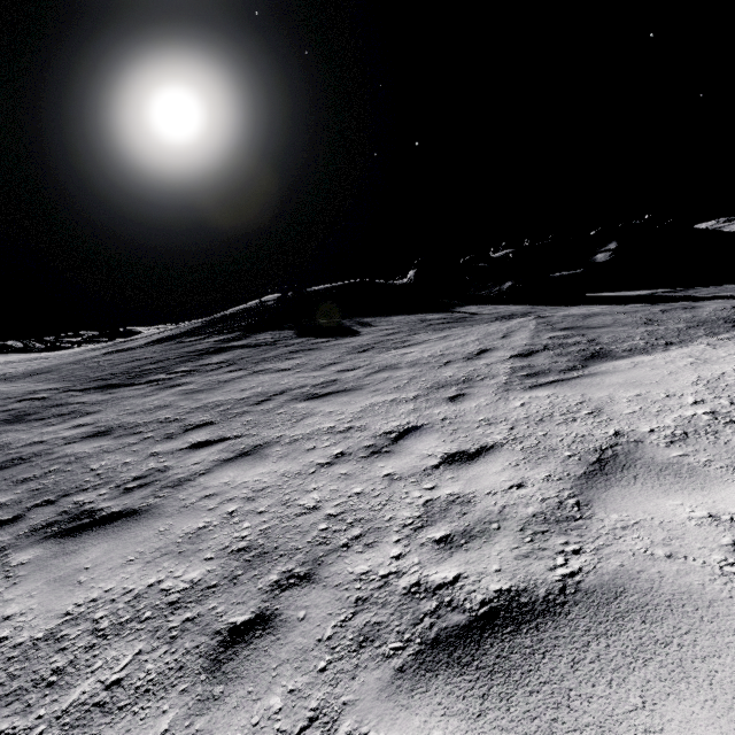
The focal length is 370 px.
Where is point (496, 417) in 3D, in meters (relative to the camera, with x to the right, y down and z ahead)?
(1.53, 0.59, 4.35)

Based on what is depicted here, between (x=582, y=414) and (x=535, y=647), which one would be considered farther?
(x=582, y=414)

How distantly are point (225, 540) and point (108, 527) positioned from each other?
1608 millimetres

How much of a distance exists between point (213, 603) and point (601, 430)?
135 inches

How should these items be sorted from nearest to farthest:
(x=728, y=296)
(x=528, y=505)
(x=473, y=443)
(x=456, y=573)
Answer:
(x=456, y=573)
(x=528, y=505)
(x=473, y=443)
(x=728, y=296)

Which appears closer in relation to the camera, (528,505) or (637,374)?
(528,505)

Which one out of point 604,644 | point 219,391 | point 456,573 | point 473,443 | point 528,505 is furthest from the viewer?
point 219,391

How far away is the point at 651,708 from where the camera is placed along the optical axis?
4.00ft

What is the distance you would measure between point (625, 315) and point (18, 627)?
11336 mm

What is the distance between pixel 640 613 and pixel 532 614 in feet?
1.39

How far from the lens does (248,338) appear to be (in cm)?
1684

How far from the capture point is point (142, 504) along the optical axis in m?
4.06

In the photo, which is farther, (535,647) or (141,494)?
(141,494)

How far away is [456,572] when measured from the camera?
2.08 metres

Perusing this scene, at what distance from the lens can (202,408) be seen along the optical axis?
25.5 feet

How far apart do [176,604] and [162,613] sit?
0.08m

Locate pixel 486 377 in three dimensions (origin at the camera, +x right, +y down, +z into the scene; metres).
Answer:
(1.98, 0.16, 6.12)

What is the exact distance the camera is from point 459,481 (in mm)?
3119

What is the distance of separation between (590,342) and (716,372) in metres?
3.26

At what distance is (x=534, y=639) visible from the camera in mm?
1571

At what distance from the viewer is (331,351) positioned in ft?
38.8

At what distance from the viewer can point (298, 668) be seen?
1.80m

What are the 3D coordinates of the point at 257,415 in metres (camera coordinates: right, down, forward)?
(-2.02, 0.88, 6.76)
